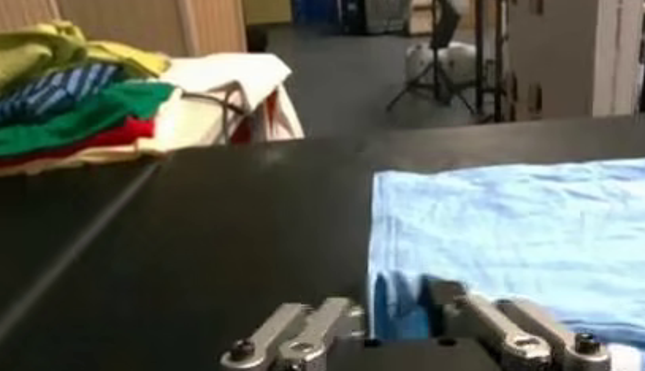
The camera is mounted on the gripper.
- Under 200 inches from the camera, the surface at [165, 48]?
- yes
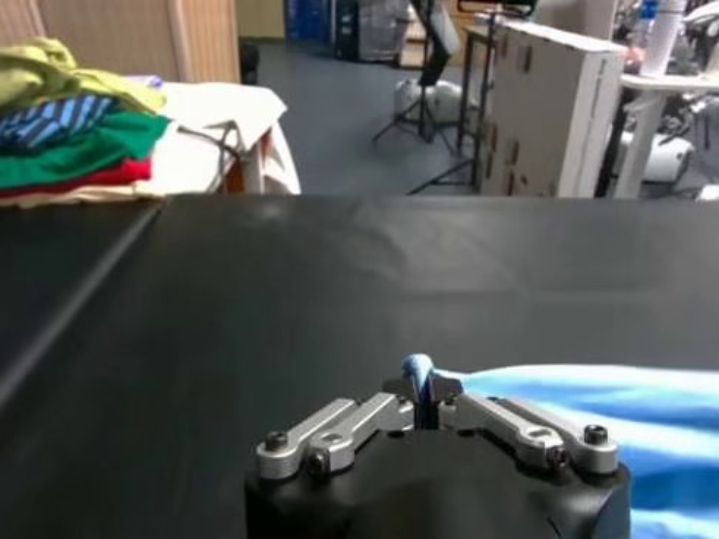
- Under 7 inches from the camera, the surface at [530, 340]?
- no
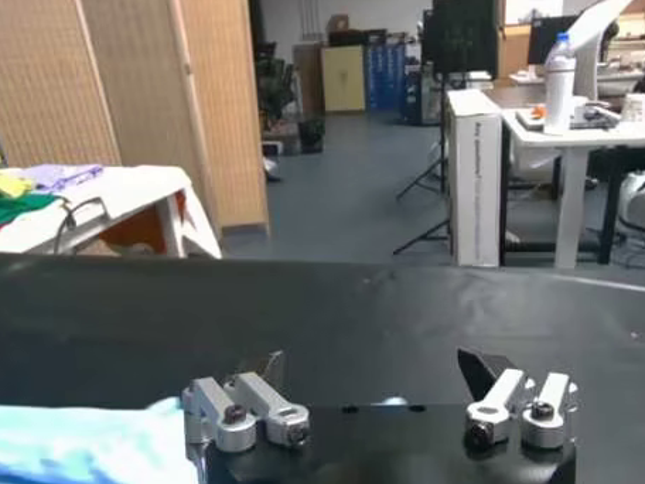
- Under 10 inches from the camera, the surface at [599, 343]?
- no
